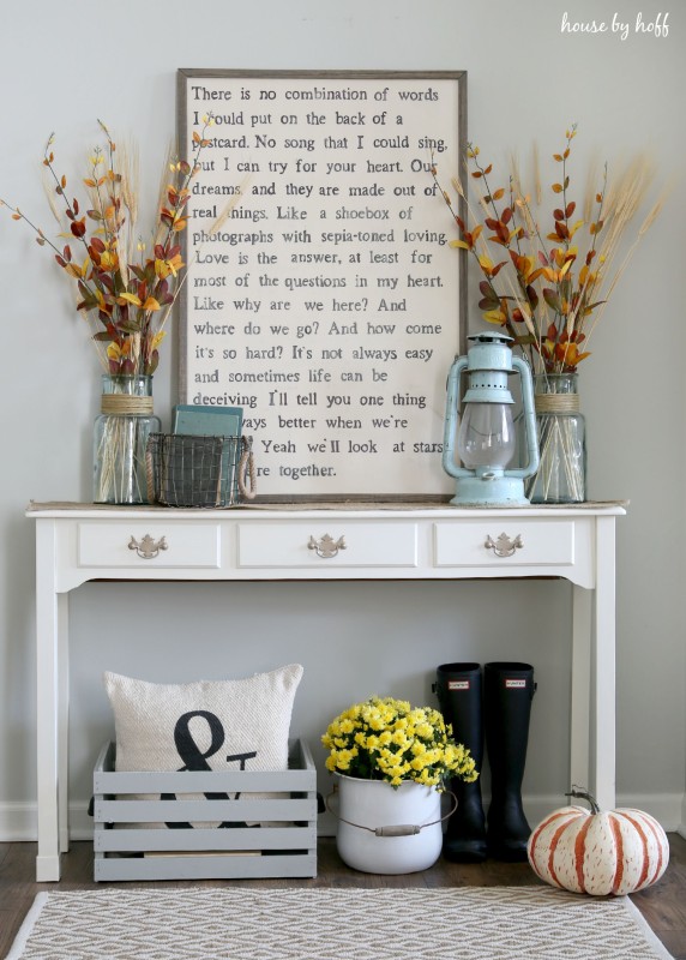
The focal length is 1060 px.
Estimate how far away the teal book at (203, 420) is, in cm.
270.9
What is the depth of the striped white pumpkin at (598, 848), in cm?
235.7
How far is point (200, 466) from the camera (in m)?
2.578
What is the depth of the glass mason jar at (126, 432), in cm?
271.1
